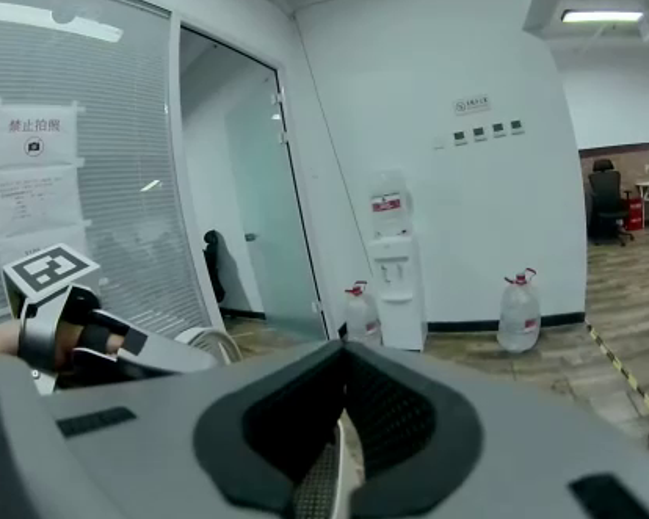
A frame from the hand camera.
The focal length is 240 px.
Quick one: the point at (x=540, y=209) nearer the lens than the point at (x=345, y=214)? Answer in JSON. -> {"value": true}
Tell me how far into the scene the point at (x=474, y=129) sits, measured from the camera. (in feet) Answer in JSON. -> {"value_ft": 3.9}
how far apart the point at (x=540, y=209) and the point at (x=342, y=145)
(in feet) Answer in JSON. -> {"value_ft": 4.8}
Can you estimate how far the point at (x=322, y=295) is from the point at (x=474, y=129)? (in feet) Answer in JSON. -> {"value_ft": 5.1}
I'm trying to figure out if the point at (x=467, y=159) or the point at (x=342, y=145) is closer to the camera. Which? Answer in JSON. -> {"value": "point at (x=467, y=159)"}
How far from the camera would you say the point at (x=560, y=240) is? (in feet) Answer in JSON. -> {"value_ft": 3.5}
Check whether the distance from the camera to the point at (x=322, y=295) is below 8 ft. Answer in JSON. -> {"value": true}
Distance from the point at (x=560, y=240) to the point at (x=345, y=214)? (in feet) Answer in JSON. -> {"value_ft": 5.1}
